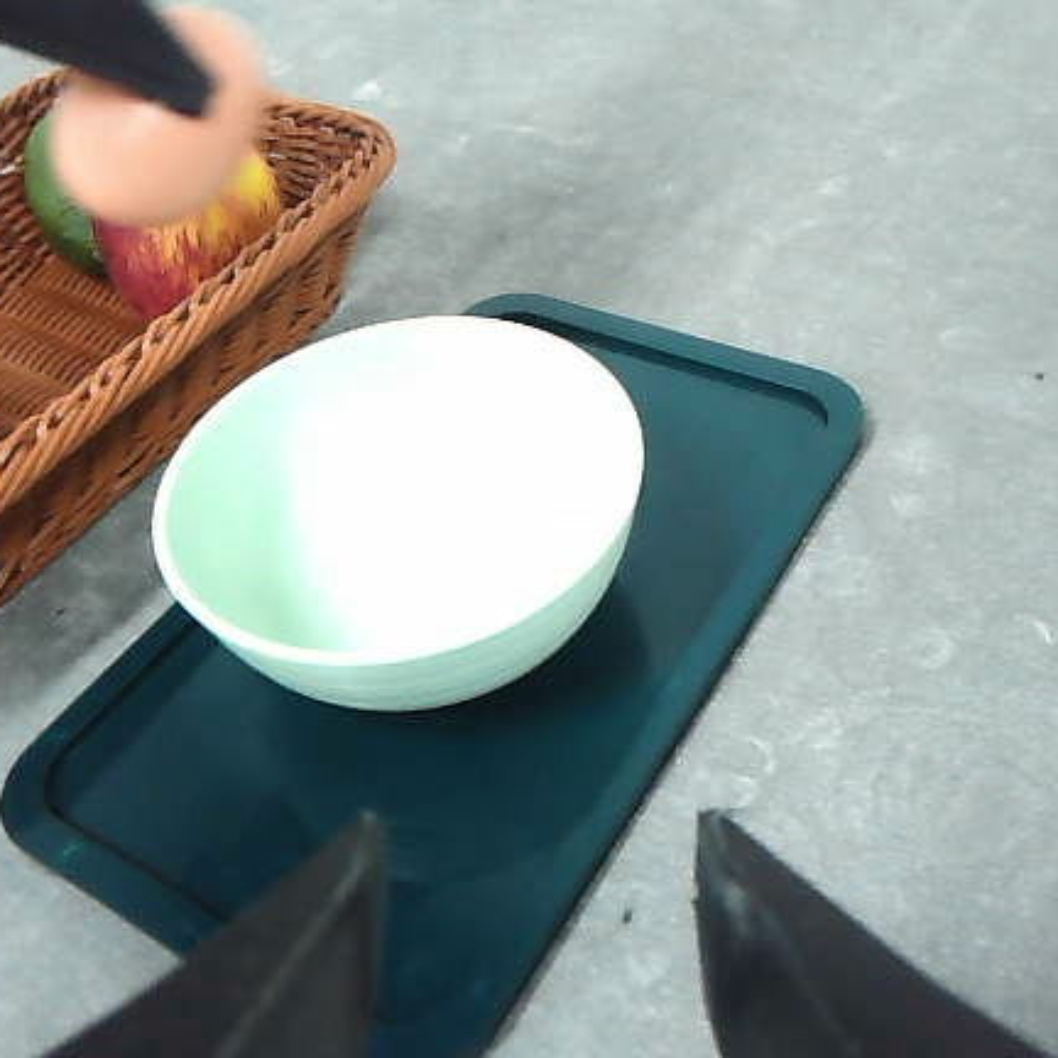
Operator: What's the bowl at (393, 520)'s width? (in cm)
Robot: 12.9 cm
